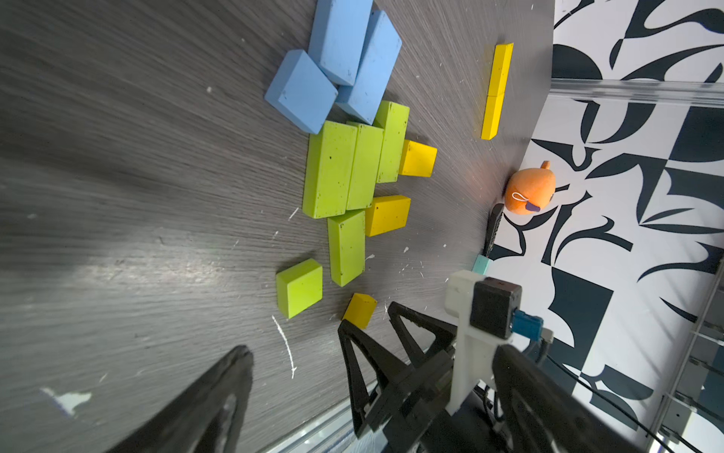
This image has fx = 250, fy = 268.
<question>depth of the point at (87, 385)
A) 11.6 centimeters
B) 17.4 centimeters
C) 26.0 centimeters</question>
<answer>A</answer>
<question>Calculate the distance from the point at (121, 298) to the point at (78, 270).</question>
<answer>2.0 centimeters.</answer>
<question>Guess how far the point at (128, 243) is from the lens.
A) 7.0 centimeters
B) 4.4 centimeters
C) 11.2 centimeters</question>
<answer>C</answer>
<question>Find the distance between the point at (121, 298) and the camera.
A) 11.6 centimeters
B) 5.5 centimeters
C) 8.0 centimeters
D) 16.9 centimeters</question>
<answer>A</answer>
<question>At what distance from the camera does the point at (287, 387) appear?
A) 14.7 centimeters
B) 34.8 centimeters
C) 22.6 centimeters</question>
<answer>C</answer>
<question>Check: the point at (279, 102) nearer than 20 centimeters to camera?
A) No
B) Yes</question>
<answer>B</answer>
